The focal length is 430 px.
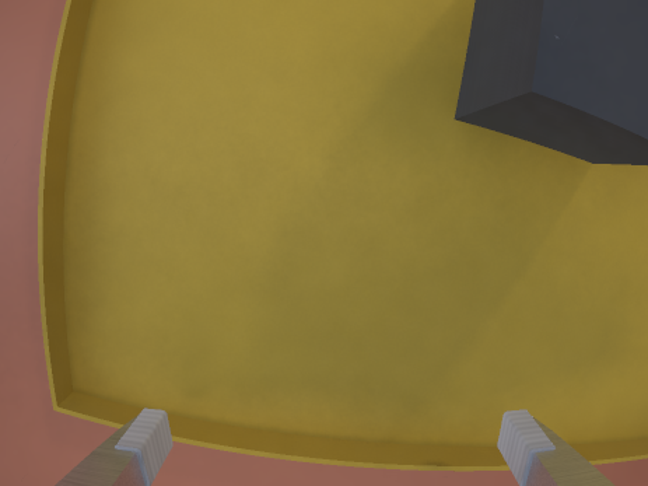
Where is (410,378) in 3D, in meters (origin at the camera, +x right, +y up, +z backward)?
(0.029, -0.046, -0.137)

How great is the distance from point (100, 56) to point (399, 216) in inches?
4.40

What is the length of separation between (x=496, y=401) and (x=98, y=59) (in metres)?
0.183

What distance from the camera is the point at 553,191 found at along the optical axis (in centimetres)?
12.6

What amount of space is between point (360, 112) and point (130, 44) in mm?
78

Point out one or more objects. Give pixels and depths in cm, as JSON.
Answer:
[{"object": "cube", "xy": [594, 49], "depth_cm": 6.9}, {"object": "tray", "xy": [384, 227], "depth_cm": 12.8}]

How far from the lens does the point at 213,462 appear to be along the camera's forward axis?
0.148 m

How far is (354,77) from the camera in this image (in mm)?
121

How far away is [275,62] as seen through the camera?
0.120 m

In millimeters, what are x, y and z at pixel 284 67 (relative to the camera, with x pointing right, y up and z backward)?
(-12, 53, -121)

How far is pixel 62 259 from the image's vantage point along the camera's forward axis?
0.428ft

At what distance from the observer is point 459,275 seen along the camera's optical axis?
0.429 ft

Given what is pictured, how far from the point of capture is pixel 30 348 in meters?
0.141

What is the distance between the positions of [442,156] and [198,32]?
3.36 inches

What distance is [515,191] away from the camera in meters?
0.126
